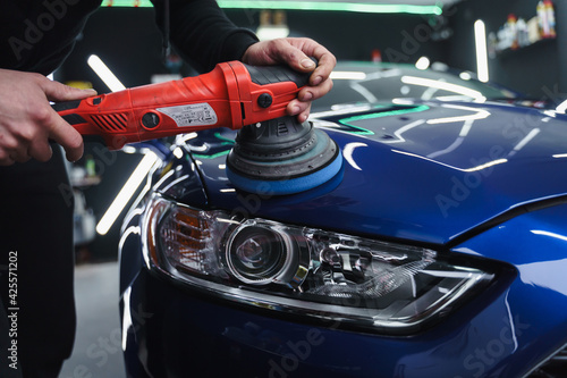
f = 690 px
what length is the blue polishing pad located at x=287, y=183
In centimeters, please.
Somewhere around 14.8cm.
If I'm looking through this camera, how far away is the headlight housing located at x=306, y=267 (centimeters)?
It's roughly 95.2cm from the lens.
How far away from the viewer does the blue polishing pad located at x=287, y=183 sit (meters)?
Somewhere near 0.975m.
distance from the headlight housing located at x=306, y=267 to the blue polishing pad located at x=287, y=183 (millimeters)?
Somewhere around 121mm.
